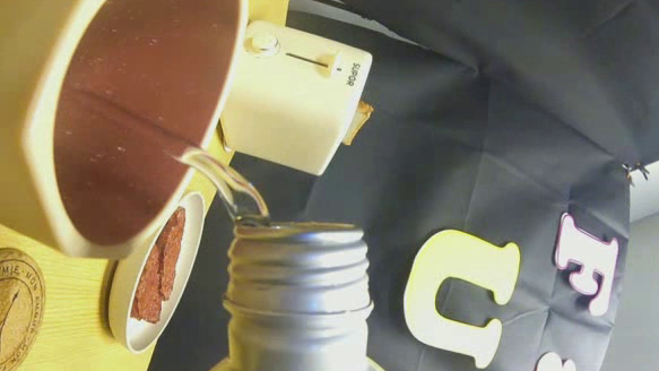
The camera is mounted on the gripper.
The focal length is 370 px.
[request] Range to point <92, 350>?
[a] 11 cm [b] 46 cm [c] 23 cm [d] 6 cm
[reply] [c]
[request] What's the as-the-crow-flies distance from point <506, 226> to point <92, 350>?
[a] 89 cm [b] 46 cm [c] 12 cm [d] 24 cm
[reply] [a]
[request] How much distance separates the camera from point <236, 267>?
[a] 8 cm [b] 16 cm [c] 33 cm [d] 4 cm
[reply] [a]
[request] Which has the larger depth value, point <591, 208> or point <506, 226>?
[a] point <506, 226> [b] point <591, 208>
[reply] [b]
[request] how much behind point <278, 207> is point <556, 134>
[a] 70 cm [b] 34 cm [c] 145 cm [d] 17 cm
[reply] [b]
